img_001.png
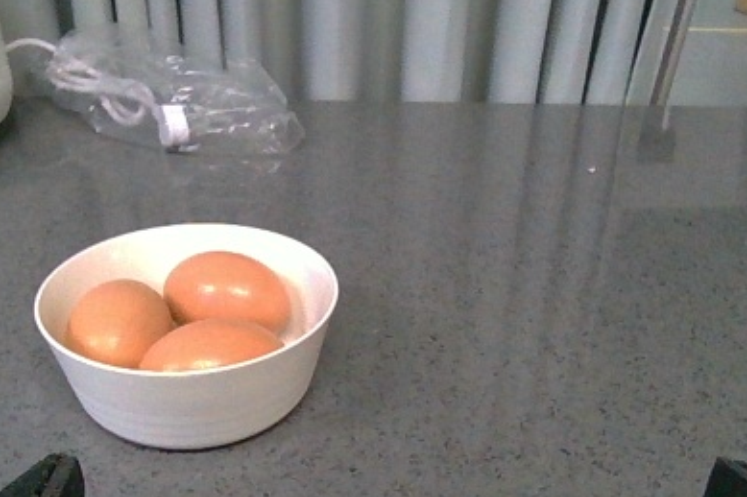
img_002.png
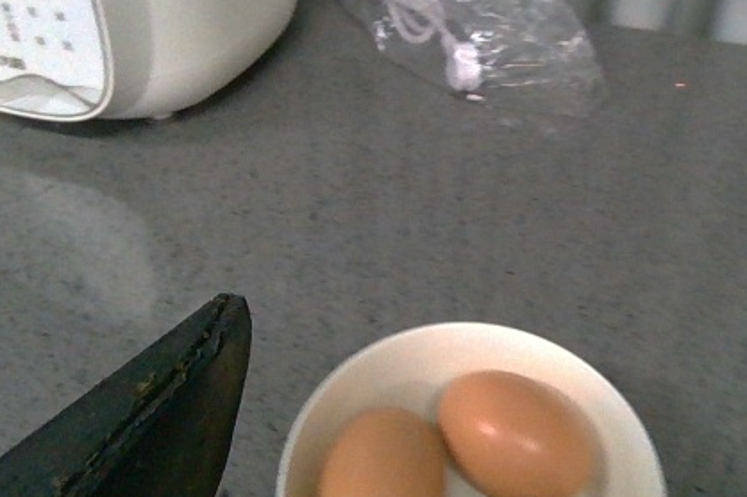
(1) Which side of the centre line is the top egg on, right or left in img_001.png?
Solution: left
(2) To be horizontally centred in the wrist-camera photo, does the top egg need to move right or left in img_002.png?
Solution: left
